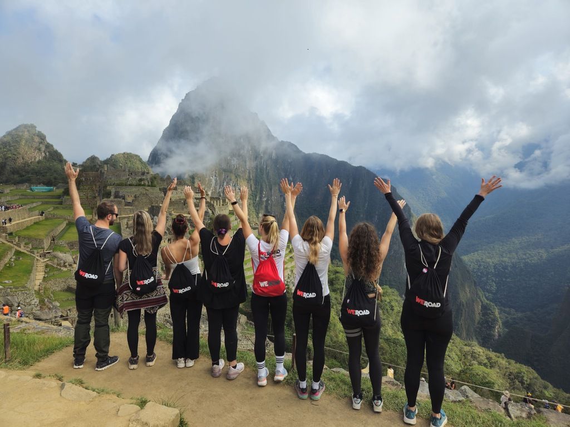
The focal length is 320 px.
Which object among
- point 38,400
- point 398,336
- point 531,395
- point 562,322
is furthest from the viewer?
point 562,322

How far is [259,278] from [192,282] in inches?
39.1

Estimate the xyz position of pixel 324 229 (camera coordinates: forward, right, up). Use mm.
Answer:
(3842, 475, -199)

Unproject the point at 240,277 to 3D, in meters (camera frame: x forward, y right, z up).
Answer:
(3.88, -0.55, -0.79)

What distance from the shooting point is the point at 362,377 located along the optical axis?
16.9 ft

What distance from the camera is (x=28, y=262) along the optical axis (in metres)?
15.6

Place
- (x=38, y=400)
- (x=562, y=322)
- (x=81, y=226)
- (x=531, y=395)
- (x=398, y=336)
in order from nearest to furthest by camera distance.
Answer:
(x=38, y=400), (x=81, y=226), (x=531, y=395), (x=398, y=336), (x=562, y=322)

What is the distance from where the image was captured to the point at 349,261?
339 centimetres

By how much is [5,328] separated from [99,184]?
33.2 meters

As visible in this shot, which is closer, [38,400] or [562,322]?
[38,400]

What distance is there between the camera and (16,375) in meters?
3.60

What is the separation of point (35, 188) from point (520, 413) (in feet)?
184

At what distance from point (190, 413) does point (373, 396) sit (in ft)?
6.55

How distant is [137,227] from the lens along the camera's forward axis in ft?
12.7

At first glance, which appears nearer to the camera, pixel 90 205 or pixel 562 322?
pixel 90 205

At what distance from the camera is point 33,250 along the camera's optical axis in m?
17.6

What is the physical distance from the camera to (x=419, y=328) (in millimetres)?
3172

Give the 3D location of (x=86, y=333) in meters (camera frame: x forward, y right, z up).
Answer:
(4.22, -2.64, -1.60)

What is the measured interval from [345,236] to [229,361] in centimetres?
221

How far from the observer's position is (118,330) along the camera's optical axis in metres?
6.49

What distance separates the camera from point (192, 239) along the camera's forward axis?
4.05 metres

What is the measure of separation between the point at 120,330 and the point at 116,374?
262cm

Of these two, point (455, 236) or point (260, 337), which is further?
point (260, 337)
